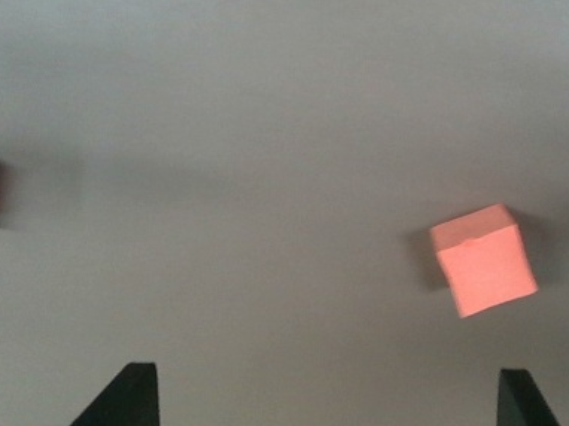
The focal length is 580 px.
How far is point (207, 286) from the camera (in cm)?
51.9
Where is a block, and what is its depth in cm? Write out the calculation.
Location: (477, 246)
Edge pixels: (468, 215), (499, 302)
Size in pixels = sqrt((499 - 468)^2 + (302 - 215)^2) = 92 px
Physical size ≈ 7.4 cm
Depth = focal length * physical size / size in pixels = 580 * 7.4 / 92 = 46.7 cm
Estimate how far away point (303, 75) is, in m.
0.468
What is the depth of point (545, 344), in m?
0.519
